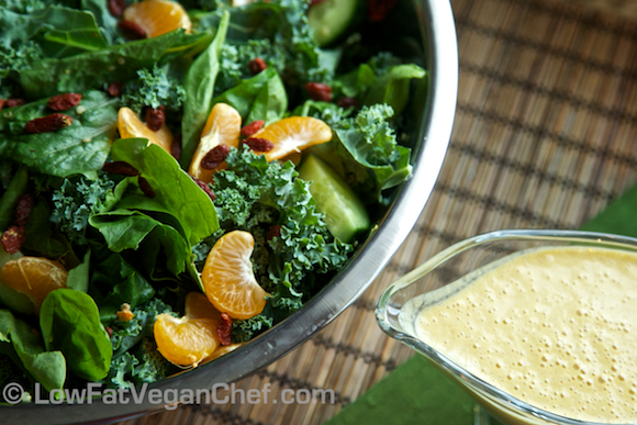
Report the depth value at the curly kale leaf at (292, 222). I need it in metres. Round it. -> Approximately 0.35 metres.
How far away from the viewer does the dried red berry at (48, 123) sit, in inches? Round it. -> About 14 inches from the camera.
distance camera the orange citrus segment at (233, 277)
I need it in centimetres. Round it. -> Its depth is about 34 centimetres.
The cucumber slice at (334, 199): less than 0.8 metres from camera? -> yes
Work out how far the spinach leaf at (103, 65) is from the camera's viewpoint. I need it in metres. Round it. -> About 0.37 metres.
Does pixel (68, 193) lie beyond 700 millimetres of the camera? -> no
